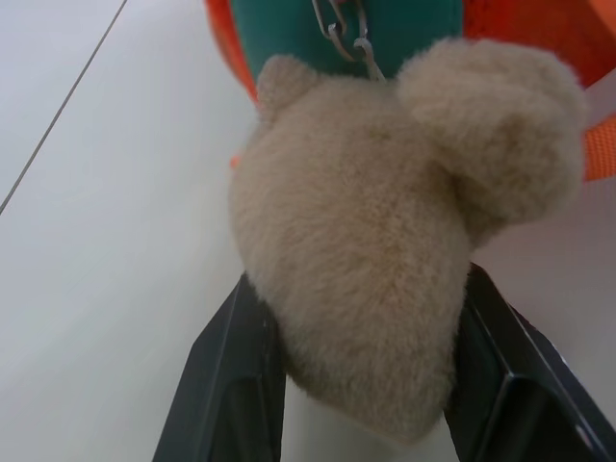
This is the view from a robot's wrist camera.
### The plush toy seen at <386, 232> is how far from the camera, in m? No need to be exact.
0.06 m

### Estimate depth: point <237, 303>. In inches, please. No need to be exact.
3 in

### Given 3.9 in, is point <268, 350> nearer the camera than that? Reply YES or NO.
YES

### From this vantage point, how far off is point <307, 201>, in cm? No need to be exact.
7 cm

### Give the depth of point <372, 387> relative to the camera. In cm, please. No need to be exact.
6 cm

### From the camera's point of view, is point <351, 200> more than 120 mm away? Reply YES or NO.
NO

